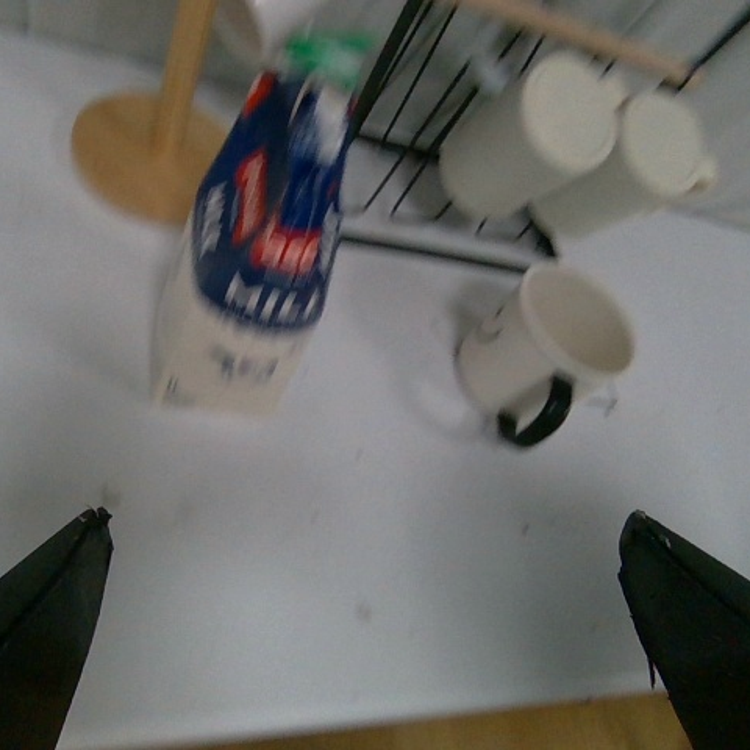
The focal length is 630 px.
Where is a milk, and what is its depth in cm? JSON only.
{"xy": [258, 266], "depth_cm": 24.3}
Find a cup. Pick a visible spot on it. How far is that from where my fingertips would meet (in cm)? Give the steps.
Where the fingertips would meet: at (351, 516), depth ~ 10.2 cm
Cup: at (547, 352), depth ~ 38.0 cm
Ahead = object depth - fingertip depth = 38.0 - 10.2 = 27.8 cm
Right of the fingertips ~ 14.4 cm
Down from the fingertips ~ -4.1 cm
Distance = sqrt(ahead**2 + right**2 + down**2) = sqrt(27.8**2 + 14.4**2 + (-4.1)**2) = 31.6 cm
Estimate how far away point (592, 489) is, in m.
0.459
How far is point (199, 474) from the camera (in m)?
0.357
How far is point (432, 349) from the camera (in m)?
0.466
